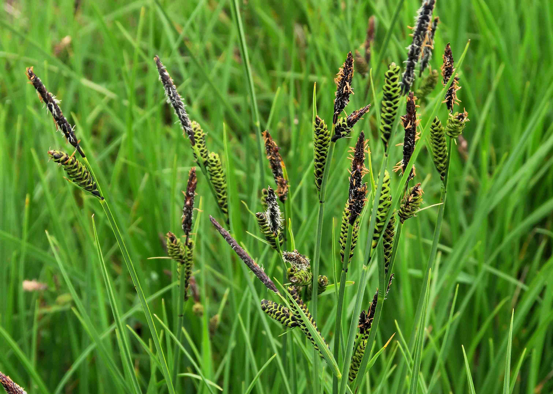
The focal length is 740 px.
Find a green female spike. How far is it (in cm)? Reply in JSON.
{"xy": [390, 103], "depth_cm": 17.4}
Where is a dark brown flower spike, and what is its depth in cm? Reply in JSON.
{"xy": [175, 101], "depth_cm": 21.0}
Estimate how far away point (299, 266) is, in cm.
20.5
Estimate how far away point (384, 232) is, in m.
0.199
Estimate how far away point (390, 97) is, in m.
0.174
